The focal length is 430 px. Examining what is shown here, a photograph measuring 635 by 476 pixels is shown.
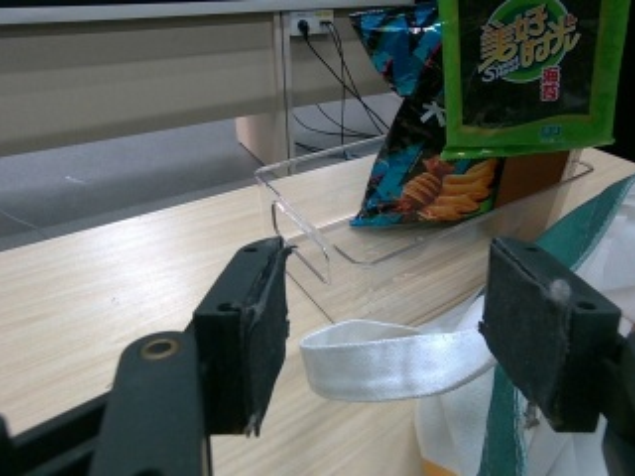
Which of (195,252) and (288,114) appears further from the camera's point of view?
(288,114)

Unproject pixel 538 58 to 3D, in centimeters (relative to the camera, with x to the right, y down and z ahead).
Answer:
(14.4, -11.7, 26.9)

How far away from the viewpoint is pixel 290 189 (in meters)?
0.41

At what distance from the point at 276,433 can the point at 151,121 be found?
4.503 feet

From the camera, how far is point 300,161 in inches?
15.32

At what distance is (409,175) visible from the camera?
1.230ft

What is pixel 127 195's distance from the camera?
1.77 metres

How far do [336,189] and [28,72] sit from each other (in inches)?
45.76

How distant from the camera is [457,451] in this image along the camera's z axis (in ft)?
0.67

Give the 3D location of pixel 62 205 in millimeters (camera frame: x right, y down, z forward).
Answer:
(-958, -124, 1705)

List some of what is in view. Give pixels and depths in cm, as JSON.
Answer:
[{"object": "blue snack bag", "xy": [417, 127], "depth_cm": 35.4}]

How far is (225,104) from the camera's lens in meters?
1.54

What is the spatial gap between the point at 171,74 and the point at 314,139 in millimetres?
918

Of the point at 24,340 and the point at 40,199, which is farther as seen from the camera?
the point at 40,199

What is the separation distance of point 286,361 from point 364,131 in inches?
71.33

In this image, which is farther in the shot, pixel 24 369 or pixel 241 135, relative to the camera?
pixel 241 135

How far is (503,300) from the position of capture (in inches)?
3.26

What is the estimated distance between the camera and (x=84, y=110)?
4.308ft
